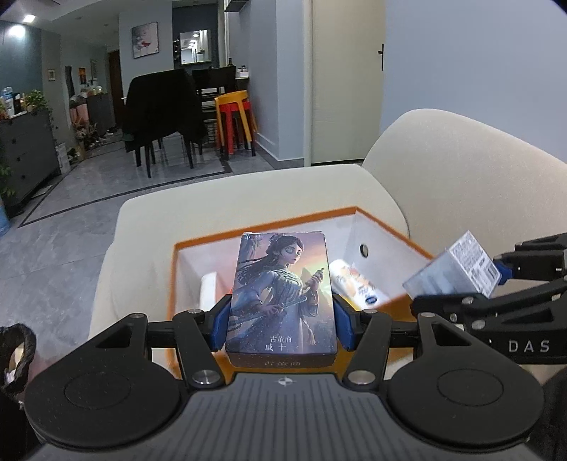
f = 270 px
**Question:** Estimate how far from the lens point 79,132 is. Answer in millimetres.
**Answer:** ~3128 millimetres

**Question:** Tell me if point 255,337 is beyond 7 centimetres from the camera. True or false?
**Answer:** true

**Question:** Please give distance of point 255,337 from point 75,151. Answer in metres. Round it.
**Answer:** ~4.28 metres

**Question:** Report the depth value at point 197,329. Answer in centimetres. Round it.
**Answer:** ~9 centimetres

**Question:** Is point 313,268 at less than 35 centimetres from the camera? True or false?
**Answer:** true

